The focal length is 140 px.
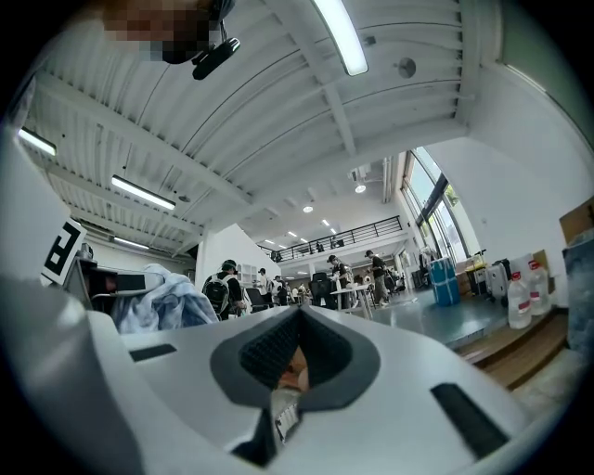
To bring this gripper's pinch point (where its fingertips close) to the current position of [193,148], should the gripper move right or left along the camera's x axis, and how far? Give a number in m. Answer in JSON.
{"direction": "left", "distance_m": 1.446}

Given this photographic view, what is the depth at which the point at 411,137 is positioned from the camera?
1.39 m

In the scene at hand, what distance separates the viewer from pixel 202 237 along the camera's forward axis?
11.098ft

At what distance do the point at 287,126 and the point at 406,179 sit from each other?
5881 mm

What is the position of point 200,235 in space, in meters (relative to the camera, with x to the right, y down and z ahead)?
(-2.706, -0.059, 3.374)

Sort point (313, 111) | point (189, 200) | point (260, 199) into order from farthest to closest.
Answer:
point (260, 199), point (189, 200), point (313, 111)

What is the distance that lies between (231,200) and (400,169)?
6.14 meters

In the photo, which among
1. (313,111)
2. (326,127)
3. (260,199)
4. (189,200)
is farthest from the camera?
(260,199)

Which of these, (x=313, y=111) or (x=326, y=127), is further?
(x=326, y=127)

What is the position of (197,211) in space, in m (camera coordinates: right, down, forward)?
(-2.327, -0.596, 2.739)

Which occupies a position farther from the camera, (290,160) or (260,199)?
(260,199)

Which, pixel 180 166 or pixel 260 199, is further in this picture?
pixel 260 199

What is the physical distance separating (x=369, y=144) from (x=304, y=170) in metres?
1.04

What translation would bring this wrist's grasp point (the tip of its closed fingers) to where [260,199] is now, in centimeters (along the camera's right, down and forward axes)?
(-72.3, -74.1, 237.4)

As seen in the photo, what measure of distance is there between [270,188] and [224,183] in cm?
79.7

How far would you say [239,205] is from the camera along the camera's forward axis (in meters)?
2.74

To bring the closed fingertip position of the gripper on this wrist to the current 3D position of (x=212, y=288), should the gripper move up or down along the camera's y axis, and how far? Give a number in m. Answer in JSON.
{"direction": "down", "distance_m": 0.605}

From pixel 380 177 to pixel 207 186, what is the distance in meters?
6.82

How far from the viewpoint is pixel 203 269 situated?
292.3 centimetres

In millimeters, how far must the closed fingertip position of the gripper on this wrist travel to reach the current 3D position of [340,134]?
2163

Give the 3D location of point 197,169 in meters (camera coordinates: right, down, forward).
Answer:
(-1.498, -0.993, 1.661)

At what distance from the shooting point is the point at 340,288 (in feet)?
7.95

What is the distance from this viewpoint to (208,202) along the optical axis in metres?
2.57

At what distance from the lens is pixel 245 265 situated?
4.79 meters

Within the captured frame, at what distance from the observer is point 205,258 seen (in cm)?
301.0

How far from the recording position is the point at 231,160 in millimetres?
1792

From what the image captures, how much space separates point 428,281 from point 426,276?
0.23m
